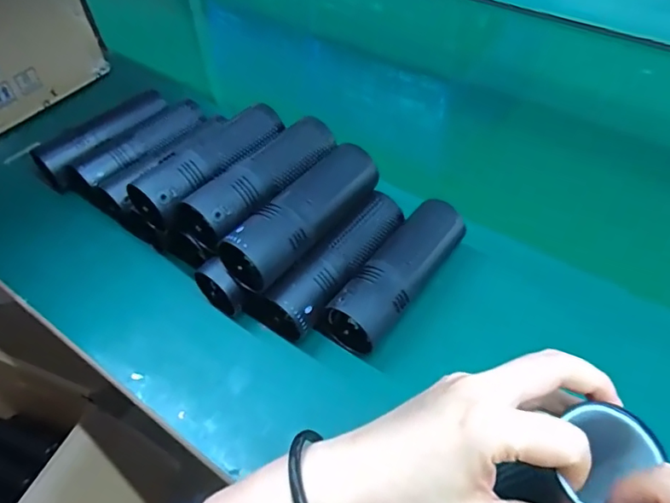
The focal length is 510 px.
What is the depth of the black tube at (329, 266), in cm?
47.0
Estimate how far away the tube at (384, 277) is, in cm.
46.7
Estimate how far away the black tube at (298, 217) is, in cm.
45.9
